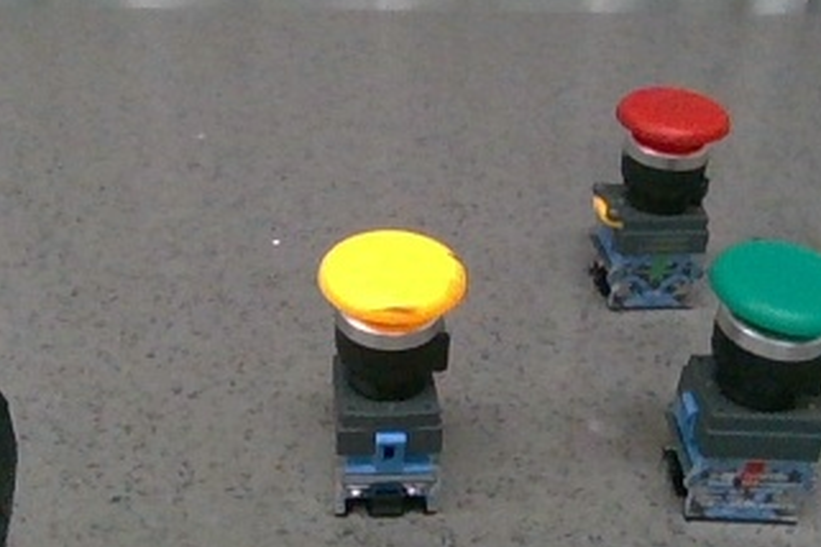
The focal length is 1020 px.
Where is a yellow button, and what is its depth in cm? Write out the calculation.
Location: (390, 277)
Edges: (320, 263), (465, 295)
Size in the image = √((465 − 320)² + (295 − 263)²) = 148 px
Actual size ≈ 3.9 cm
Distance = focal length × actual size ÷ size in the image = 1020 × 3.9 ÷ 148 = 26.9 cm
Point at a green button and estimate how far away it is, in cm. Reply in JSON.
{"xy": [789, 290], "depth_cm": 25.2}
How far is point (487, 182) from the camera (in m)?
0.464
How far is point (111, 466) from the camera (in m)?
0.305
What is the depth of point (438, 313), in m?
0.257
